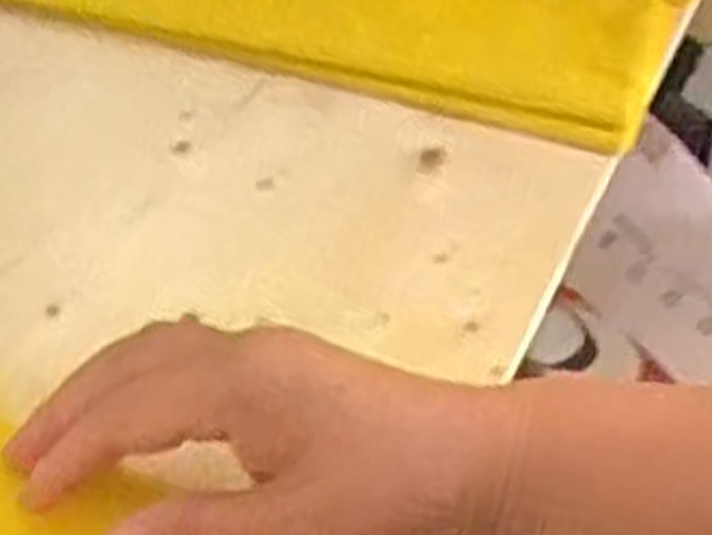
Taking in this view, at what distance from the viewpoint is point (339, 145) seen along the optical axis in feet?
1.94

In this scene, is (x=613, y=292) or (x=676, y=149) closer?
(x=676, y=149)

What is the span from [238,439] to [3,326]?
0.18 metres

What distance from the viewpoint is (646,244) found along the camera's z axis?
2.884ft

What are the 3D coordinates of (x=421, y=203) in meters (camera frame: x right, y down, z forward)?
(0.029, -0.028, 0.582)

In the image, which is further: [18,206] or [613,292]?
[613,292]

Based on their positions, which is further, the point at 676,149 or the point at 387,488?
the point at 676,149

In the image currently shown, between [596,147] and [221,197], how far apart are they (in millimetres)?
179

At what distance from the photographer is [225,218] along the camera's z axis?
550 mm

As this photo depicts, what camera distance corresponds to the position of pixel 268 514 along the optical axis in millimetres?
351

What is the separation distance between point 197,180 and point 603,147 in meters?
0.19

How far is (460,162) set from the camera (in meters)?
0.58

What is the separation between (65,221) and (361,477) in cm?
24.6

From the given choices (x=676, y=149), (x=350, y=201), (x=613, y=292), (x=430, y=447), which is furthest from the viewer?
(x=613, y=292)

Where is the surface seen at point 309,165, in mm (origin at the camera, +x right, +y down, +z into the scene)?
(-20, -45, 575)

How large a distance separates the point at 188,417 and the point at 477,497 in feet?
0.26

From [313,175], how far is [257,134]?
34 millimetres

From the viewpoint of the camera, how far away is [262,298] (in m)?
0.52

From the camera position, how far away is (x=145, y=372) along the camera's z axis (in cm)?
37.0

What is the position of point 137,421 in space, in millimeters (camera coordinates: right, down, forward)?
(-61, 43, 362)

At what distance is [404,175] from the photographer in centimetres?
59.0

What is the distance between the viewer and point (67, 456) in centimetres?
37.2

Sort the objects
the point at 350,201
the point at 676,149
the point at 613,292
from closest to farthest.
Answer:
1. the point at 350,201
2. the point at 676,149
3. the point at 613,292
